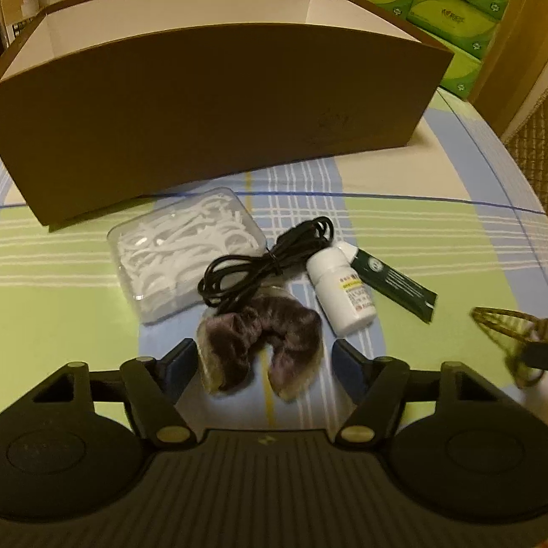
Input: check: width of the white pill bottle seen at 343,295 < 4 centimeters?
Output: yes
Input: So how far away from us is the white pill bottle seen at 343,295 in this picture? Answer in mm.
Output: 165 millimeters
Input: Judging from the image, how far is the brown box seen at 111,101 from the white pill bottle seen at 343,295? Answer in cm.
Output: 16 centimeters
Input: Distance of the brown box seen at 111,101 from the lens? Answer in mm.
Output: 135 millimeters
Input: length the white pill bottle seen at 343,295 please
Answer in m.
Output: 0.05 meters
